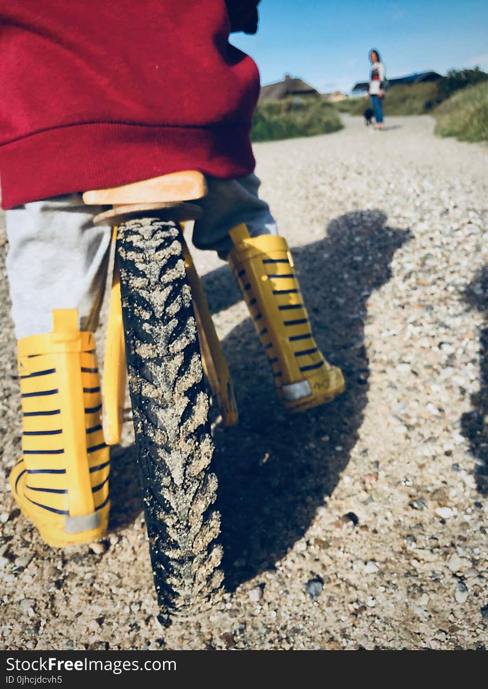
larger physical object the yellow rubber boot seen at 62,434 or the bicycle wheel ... bicycle wheel
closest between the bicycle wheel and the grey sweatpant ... bicycle wheel
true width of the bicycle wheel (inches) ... 2.2
